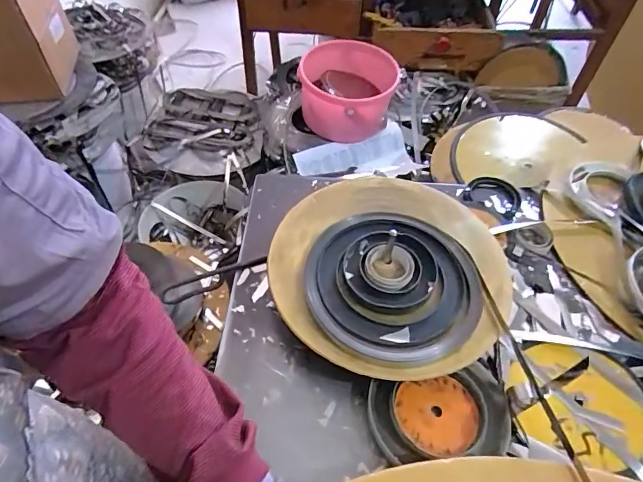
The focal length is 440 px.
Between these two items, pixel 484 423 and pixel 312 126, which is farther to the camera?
pixel 312 126

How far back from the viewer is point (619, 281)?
61.4 centimetres

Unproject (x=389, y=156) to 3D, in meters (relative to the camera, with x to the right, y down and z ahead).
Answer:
(0.163, -0.205, 1.070)

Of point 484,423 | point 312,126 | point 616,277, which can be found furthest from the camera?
point 312,126

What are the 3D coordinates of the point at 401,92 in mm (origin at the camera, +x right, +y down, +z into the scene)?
(203, -380, 1128)

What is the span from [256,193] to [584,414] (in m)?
0.504

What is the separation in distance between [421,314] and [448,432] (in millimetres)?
124

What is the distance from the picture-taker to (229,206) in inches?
46.64

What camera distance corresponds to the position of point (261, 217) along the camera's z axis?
65.6cm

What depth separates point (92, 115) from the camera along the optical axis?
4.027ft

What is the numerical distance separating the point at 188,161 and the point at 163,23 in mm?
1416

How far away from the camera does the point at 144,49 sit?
4.820ft

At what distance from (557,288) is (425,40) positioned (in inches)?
29.73

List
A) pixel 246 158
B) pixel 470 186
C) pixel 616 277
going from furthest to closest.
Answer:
pixel 246 158, pixel 470 186, pixel 616 277

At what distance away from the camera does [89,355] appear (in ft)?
0.961

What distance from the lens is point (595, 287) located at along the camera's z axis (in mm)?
586

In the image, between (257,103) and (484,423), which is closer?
(484,423)

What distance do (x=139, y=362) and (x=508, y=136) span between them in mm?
920

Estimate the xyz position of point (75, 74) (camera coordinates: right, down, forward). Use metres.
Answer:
(-0.690, -0.466, 1.192)

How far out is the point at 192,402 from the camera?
1.034ft

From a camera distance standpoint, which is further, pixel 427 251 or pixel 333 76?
pixel 333 76

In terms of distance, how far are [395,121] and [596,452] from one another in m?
0.828

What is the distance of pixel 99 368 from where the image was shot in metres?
0.295
